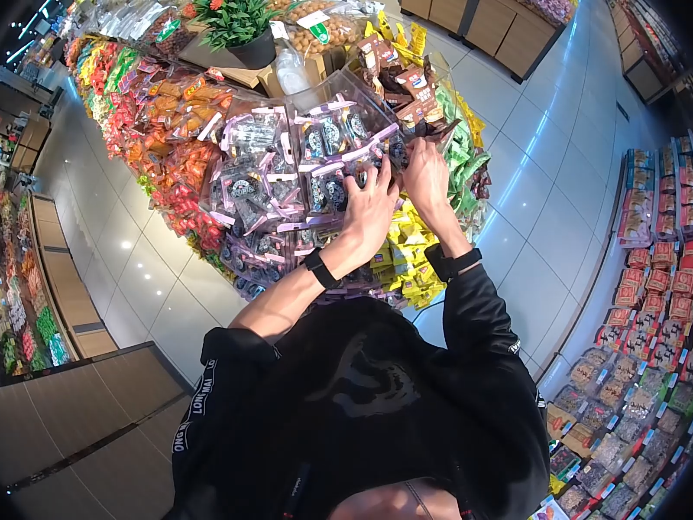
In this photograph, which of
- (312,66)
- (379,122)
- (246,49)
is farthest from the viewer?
(379,122)

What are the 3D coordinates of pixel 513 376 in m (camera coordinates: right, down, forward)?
(0.231, 0.158, 0.284)

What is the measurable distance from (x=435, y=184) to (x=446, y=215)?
54mm

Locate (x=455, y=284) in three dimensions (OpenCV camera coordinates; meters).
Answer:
(0.184, 0.041, 0.420)

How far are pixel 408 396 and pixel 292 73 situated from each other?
1.761ft

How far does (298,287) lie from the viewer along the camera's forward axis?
37.2 centimetres

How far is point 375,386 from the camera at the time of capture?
31.6 cm

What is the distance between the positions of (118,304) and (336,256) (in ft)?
8.70

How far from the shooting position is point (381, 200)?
0.42m

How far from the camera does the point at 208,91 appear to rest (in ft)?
1.33

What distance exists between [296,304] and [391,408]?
0.20 meters

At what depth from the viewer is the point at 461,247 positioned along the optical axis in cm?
40.1

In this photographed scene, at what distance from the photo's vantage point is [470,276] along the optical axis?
399 millimetres

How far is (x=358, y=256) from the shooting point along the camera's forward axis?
390mm

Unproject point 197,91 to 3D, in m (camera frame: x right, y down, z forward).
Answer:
(-0.312, -0.359, 0.410)

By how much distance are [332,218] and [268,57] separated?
352mm

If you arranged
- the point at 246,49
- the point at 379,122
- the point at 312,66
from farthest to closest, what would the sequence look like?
the point at 379,122
the point at 312,66
the point at 246,49

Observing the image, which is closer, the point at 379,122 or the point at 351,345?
the point at 351,345

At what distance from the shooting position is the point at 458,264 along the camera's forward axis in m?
0.41

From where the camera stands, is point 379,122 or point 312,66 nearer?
point 312,66

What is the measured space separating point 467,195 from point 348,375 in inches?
23.93

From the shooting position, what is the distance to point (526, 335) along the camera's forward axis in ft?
4.97

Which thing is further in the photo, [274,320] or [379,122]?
[379,122]
